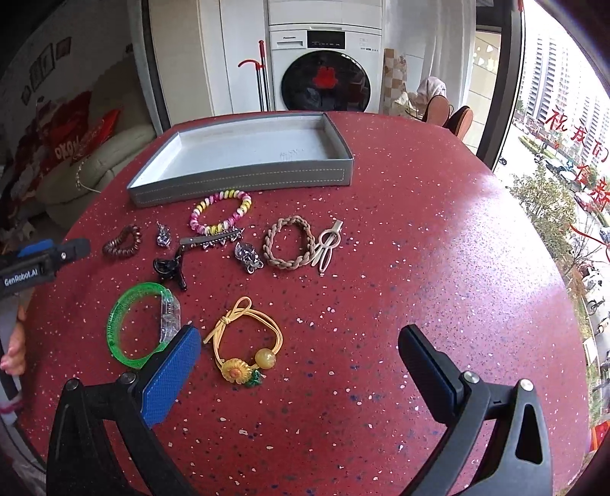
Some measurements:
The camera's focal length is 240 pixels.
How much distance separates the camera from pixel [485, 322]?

0.150 meters

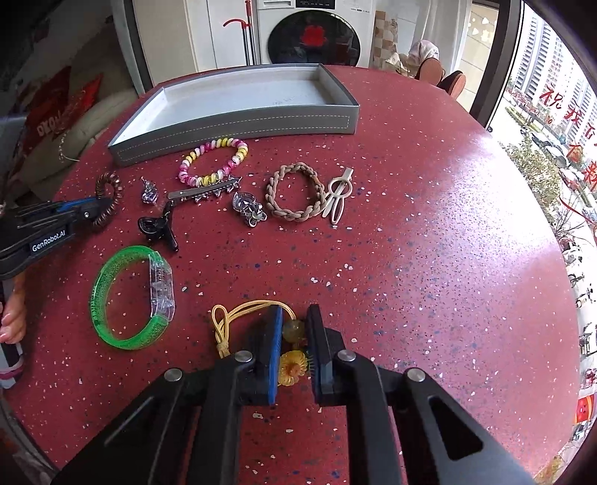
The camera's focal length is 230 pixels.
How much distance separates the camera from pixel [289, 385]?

0.111 meters

